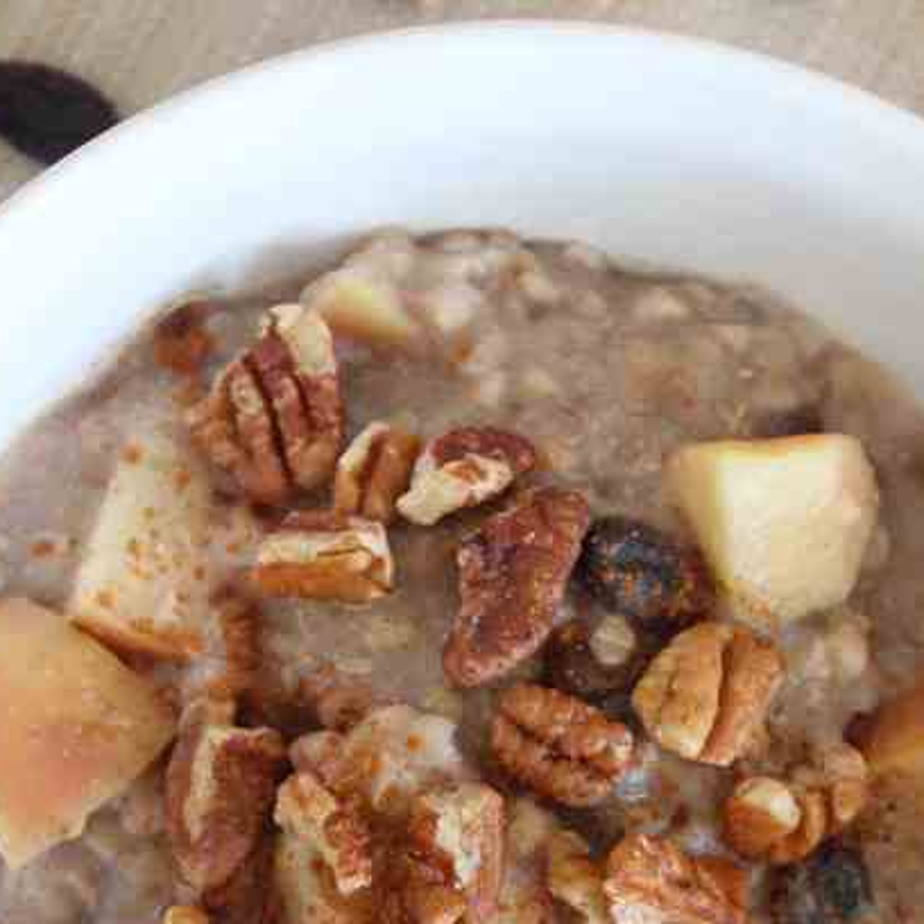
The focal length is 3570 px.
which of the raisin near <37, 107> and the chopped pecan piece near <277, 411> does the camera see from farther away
Out of the raisin near <37, 107> and the chopped pecan piece near <277, 411>, the one further from the camera is the raisin.
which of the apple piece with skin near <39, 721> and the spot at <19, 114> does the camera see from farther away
Out of the apple piece with skin near <39, 721> and the spot at <19, 114>, the one further from the camera is the spot at <19, 114>.
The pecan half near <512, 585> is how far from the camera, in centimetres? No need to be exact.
Looking through the camera, the pecan half near <512, 585> is about 32 centimetres away.
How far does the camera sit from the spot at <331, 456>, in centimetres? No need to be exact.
Looking through the camera, the spot at <331, 456> is about 34 centimetres away.
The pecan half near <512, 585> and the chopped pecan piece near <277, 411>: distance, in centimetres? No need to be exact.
The Euclidean distance from the pecan half near <512, 585> to the chopped pecan piece near <277, 411> measures 3 centimetres.
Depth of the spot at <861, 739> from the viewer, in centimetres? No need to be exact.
The depth of the spot at <861, 739> is 33 centimetres.
